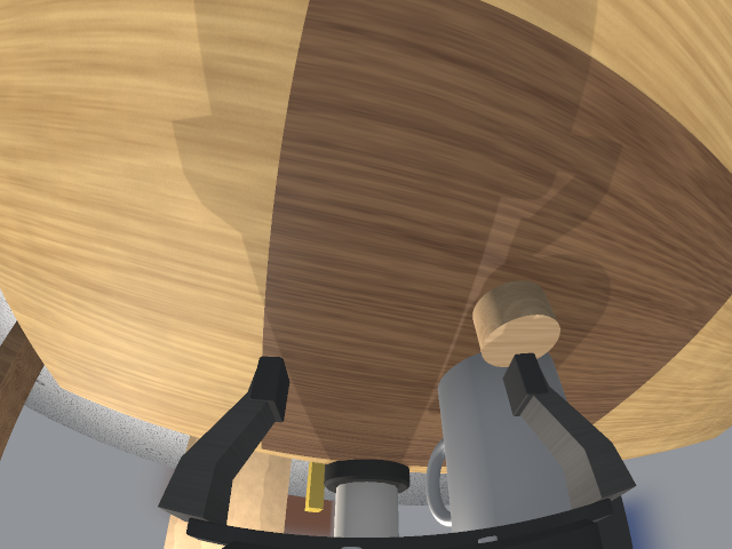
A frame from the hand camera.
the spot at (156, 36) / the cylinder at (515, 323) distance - 17.3 centimetres
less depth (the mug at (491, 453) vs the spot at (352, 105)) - the spot at (352, 105)
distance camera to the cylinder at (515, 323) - 13.6 centimetres
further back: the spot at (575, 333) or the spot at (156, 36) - the spot at (575, 333)
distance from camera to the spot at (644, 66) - 8.2 centimetres
